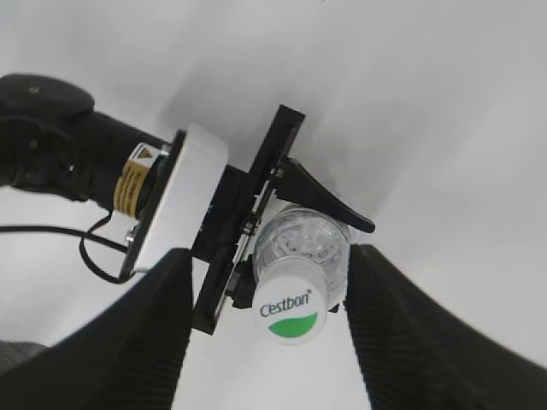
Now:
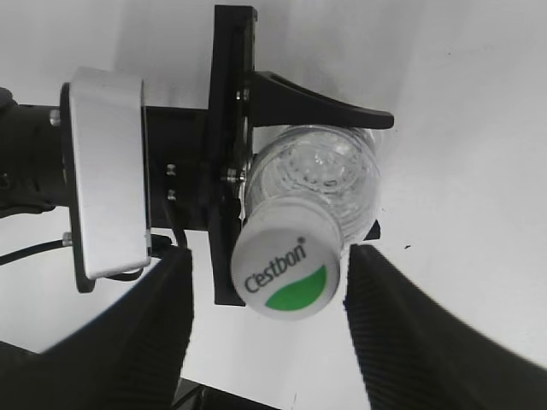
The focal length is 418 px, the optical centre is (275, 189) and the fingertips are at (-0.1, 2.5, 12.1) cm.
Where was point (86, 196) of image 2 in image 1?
[163, 211]
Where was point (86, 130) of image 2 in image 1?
[185, 167]
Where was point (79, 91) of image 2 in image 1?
[192, 141]
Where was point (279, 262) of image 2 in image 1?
[289, 301]
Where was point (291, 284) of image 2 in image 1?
[291, 318]
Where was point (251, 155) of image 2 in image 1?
[262, 217]
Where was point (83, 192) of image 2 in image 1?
[162, 207]
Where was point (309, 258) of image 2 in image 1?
[309, 305]
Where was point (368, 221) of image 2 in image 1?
[338, 296]
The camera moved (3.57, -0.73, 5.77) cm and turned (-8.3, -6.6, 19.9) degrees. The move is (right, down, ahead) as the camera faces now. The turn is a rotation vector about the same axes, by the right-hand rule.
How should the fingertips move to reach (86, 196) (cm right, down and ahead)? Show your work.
In image 1: (163, 211)
Lens distortion: small
Without the rotation = (163, 211) rotated by (8.3, 6.6, -19.9) degrees = (216, 179)
Parallax in x = 216 - 86 = 130 px
Pixels from centre = 216 - 275 = -59 px
Depth = (focal length * move right - pixels from centre * move ahead) / parallax = (418 * 3.57 - (-59) * 5.77) / 130 = (1492.26 - (-340.43)) / 130 = 1832.69 / 130 = 14.1 cm
Right of the camera = (x - centre x) * depth / focal length = (86 - 275) * 14.1 / 418 = -6.4 cm
Down from the camera = (y - centre y) * depth / focal length = (196 - 189) * 14.1 / 418 = 0.2 cm
Offset = (right, down, depth) - fingertips = (-6.4, 0.2, 14.1) - (-0.1, 2.5, 12.1) = (-6.3, -2.3, 2.0) cm
Would closing now pinch that exact spot? no
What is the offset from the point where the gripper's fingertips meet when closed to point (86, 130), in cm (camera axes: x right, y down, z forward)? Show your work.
In image 1: (185, 167)
Lens distortion: small
Without the rotation = (185, 167) rotated by (8.3, 6.6, -19.9) degrees = (220, 131)
Parallax in x = 220 - 86 = 134 px
Pixels from centre = 220 - 275 = -55 px
Depth = (focal length * move right - pixels from centre * move ahead) / parallax = (418 * 3.57 - (-55) * 5.77) / 134 = (1492.26 - (-317.35)) / 134 = 1809.61 / 134 = 13.5 cm
Right of the camera = (x - centre x) * depth / focal length = (86 - 275) * 13.5 / 418 = -6.1 cm
Down from the camera = (y - centre y) * depth / focal length = (130 - 189) * 13.5 / 418 = -1.9 cm
Offset = (right, down, depth) - fingertips = (-6.1, -1.9, 13.5) - (-0.1, 2.5, 12.1) = (-6.0, -4.4, 1.4) cm
Would closing now pinch that exact spot? no
